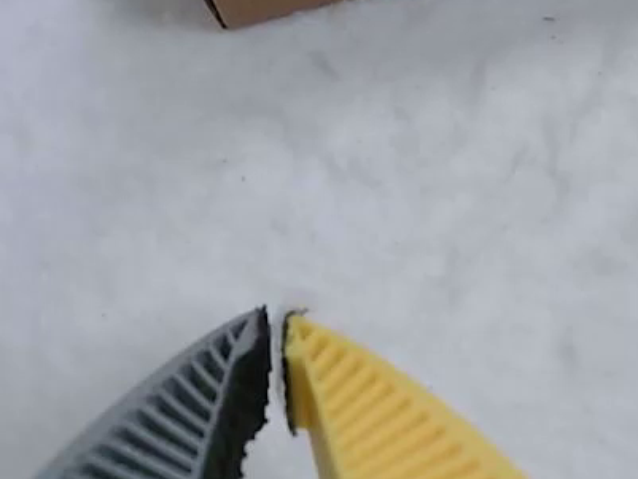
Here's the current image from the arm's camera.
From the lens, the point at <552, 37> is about 7.4 inches away.
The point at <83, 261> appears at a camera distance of 7.5 inches.
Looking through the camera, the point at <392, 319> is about 6.7 inches away.
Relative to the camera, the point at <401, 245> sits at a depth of 6.9 inches.
